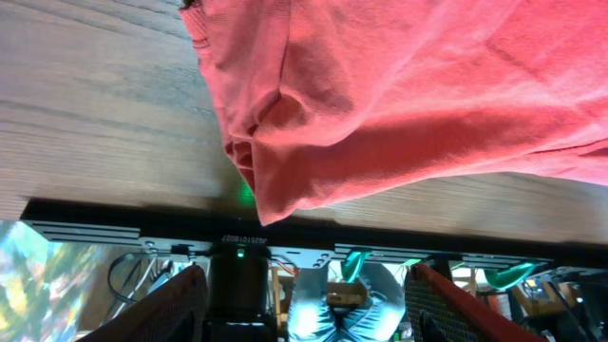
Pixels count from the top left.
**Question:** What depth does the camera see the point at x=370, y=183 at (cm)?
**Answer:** 17.7 cm.

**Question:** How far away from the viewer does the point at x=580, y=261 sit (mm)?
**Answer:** 401 mm.

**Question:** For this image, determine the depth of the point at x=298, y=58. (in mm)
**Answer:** 137 mm.

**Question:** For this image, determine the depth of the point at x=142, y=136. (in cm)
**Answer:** 21.1 cm.

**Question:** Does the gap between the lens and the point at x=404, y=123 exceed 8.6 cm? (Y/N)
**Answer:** Y.

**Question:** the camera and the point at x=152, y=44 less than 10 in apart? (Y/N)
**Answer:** Y.

